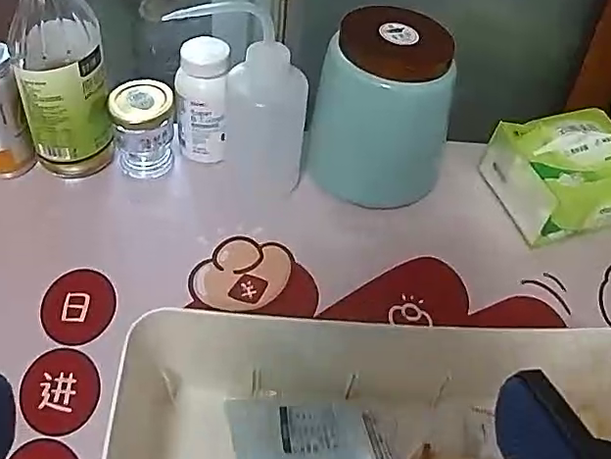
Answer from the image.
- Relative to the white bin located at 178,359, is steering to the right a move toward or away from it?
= away from
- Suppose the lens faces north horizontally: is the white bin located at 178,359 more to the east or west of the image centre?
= west
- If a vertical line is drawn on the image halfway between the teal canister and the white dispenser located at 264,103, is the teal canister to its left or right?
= right
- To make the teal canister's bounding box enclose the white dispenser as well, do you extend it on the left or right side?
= left
